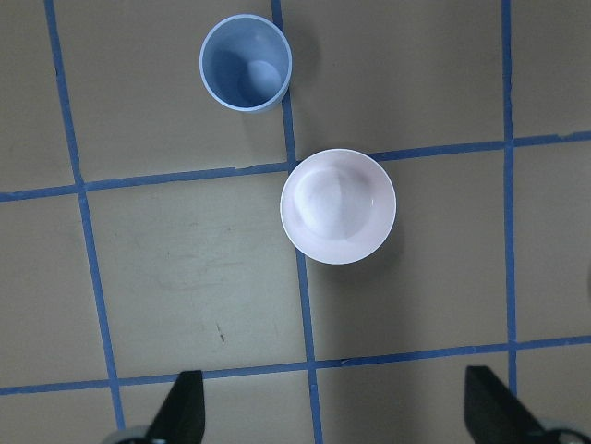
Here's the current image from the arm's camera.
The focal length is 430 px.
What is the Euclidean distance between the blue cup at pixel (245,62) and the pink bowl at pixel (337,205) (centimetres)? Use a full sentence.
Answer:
Measured in 3D, the distance from the blue cup at pixel (245,62) to the pink bowl at pixel (337,205) is 18.5 cm.
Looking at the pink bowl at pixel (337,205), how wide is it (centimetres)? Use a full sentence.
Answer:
The width across the pink bowl at pixel (337,205) works out to 12.3 cm.
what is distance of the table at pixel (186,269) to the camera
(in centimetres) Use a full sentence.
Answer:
From where the picture was taken, the table at pixel (186,269) is about 49.8 cm away.
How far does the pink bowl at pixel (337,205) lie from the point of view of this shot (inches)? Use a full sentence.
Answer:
The pink bowl at pixel (337,205) appears at a camera distance of 19.1 in.
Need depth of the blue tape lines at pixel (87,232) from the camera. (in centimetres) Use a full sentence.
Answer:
Seen from the camera, the blue tape lines at pixel (87,232) lies at a depth of 49.2 cm.
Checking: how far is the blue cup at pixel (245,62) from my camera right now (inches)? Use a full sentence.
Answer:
The camera sees the blue cup at pixel (245,62) at a depth of 18.1 in.
